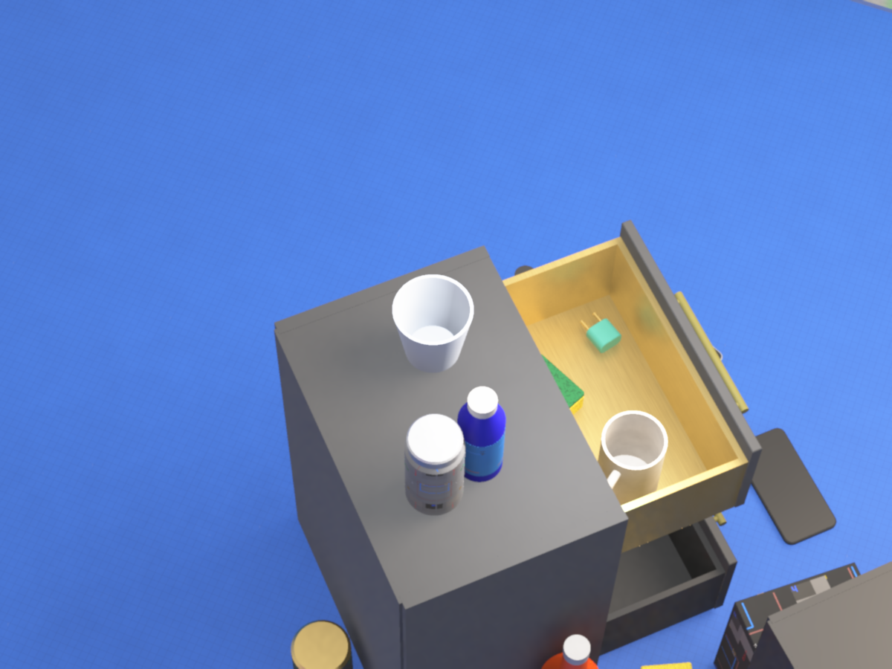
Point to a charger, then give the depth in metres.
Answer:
(602, 334), 2.422 metres

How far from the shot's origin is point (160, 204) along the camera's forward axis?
2.943m

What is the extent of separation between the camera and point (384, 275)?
2.888 meters

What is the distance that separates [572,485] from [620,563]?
511 millimetres

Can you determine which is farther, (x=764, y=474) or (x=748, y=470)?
(x=764, y=474)

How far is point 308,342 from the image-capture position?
225.2 cm

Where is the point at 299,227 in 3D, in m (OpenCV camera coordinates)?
(-0.210, -0.154, 2.926)

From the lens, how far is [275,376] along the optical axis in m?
2.806

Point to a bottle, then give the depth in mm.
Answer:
(482, 435), 2080 mm

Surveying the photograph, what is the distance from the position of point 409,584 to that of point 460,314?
0.304 meters

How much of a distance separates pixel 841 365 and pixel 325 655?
33.30 inches

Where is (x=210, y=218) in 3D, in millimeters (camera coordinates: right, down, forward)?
(-338, -166, 2932)

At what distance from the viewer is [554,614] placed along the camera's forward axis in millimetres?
2305

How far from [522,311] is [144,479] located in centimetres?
62.4

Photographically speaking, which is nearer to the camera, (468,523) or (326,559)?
(468,523)

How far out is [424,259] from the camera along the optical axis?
2.902 m

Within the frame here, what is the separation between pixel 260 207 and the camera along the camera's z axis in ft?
9.654

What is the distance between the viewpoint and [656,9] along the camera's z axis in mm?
3129
